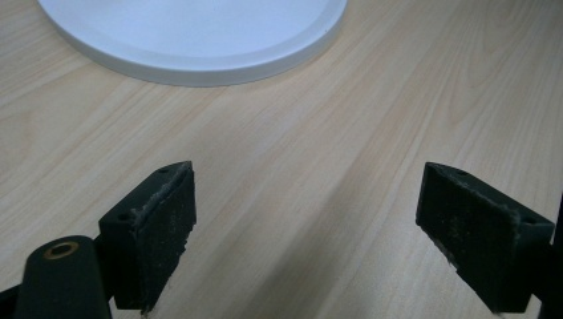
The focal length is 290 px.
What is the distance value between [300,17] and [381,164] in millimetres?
109

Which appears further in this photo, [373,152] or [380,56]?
[380,56]

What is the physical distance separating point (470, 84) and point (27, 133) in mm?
261

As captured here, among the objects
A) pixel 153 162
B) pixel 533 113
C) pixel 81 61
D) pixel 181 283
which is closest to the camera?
pixel 181 283

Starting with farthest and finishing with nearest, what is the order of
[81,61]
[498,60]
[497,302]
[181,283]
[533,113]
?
[498,60]
[533,113]
[81,61]
[181,283]
[497,302]

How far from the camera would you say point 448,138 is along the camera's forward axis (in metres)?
0.17

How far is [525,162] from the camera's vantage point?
17.0 centimetres

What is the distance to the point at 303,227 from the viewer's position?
0.13 meters

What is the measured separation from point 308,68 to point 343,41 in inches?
1.52

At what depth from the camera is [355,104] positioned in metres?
0.17

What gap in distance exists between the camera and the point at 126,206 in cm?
6.5

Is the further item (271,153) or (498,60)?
(498,60)

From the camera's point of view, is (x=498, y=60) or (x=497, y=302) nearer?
(x=497, y=302)

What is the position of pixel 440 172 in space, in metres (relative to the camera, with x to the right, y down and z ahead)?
(0.046, 0.004, 0.082)

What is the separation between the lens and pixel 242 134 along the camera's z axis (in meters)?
0.15

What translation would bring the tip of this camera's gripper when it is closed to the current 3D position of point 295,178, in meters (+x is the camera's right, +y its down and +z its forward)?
(-0.003, 0.003, 0.033)

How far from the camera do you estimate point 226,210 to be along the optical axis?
0.437ft

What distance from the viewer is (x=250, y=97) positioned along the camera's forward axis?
164 millimetres

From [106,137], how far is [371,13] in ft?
0.65

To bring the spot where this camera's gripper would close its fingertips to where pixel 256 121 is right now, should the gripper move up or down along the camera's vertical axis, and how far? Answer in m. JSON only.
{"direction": "up", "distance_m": 0.027}

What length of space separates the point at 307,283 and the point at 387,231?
4.7cm

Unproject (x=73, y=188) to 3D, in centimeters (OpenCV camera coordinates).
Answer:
(-9.3, 1.3, 12.9)

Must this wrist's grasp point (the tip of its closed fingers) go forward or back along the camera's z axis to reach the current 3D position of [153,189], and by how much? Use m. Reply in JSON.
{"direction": "back", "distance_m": 0.040}

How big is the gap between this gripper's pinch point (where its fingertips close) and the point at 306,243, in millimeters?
37

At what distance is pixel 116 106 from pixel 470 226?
0.532 feet

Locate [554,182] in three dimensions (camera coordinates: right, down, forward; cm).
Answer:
(15.9, 1.4, 16.6)

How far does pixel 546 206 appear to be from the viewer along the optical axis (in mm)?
158
